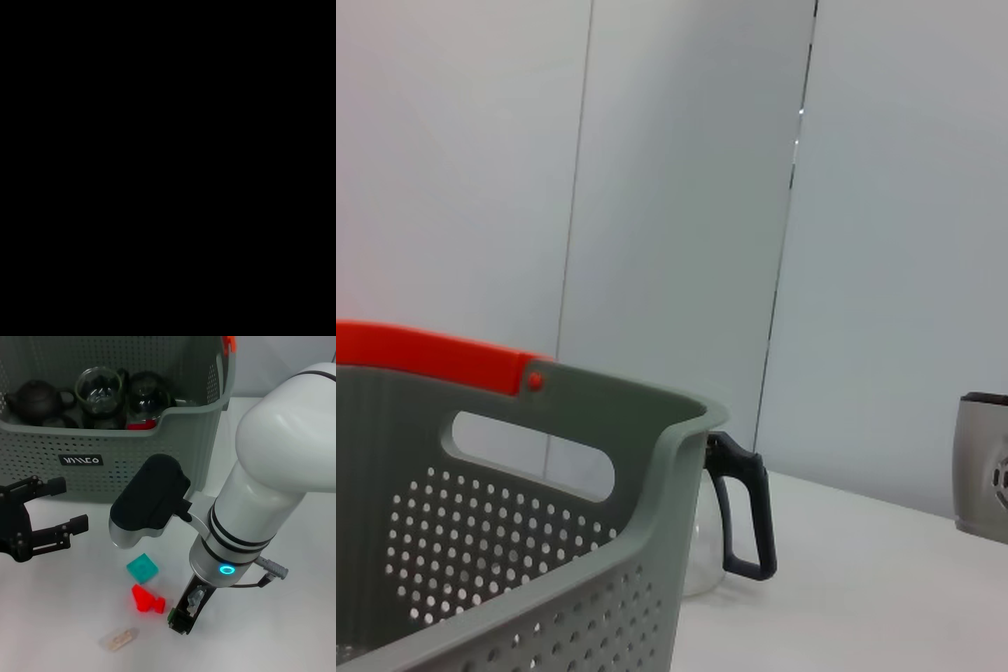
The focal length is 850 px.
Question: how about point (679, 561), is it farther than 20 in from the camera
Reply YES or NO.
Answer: NO

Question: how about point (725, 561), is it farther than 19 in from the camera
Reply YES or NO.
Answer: YES

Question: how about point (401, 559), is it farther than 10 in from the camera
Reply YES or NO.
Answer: YES

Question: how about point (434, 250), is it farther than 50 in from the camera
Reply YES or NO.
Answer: NO

